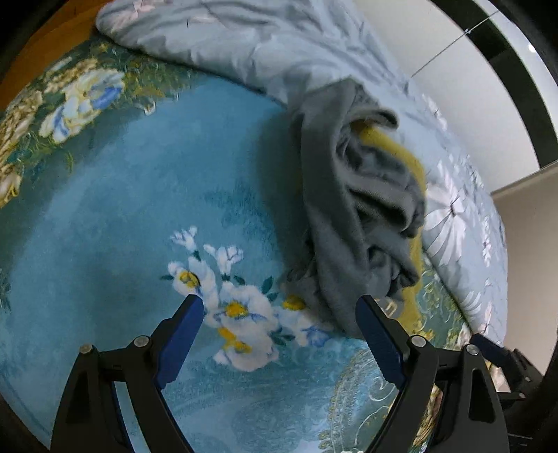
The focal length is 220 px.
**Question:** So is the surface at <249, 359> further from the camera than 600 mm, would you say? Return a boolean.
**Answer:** false

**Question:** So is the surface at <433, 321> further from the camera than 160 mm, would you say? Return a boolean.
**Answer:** true

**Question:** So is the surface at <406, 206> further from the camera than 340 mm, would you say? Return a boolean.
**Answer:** false

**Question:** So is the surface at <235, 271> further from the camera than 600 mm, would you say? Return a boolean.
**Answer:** false

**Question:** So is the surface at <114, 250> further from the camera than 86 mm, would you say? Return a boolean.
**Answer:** true

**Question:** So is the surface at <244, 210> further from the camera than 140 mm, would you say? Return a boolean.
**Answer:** true

